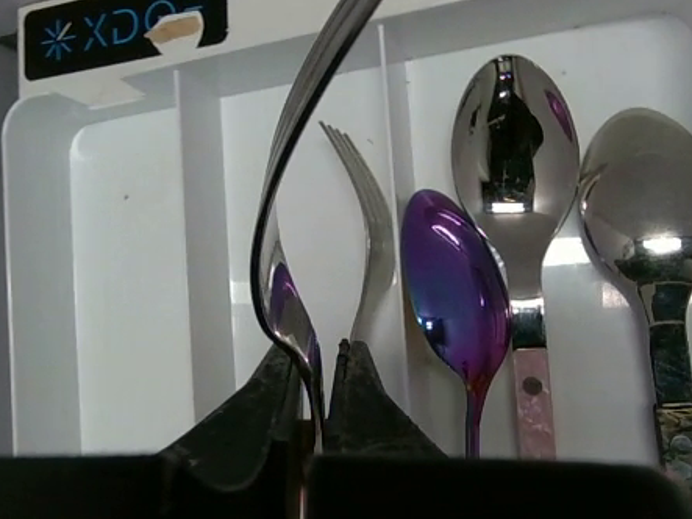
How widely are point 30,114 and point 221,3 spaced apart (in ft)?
0.30

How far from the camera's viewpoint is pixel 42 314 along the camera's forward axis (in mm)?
260

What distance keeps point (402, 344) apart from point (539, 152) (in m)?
0.08

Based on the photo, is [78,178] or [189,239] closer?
[189,239]

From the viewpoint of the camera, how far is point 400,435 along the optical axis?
0.09m

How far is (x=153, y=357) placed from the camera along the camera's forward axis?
262 millimetres

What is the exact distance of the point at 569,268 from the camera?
8.35 inches

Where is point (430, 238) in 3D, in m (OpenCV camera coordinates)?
(0.029, -0.007, 0.212)

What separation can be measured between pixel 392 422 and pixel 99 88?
22.8 cm

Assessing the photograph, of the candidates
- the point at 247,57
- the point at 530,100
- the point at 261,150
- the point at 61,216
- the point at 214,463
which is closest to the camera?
the point at 214,463

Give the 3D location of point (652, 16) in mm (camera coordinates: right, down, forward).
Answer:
(104, -82, 209)

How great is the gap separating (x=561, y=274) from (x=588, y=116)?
56 millimetres

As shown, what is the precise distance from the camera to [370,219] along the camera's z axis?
0.23 m

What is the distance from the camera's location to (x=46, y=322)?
0.26 metres

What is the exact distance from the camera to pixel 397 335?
226 millimetres

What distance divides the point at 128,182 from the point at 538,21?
0.587ft

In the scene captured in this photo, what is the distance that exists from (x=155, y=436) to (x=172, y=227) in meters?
0.09

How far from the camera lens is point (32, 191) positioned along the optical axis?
10.31 inches

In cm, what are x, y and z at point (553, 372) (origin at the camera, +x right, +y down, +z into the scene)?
(7.2, 3.9, 21.1)

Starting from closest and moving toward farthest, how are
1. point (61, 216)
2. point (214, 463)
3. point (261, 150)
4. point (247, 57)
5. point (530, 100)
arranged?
point (214, 463) < point (530, 100) < point (247, 57) < point (261, 150) < point (61, 216)

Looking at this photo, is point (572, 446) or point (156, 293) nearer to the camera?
point (572, 446)

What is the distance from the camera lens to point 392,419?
0.303 feet

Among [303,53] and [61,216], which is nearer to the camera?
[303,53]
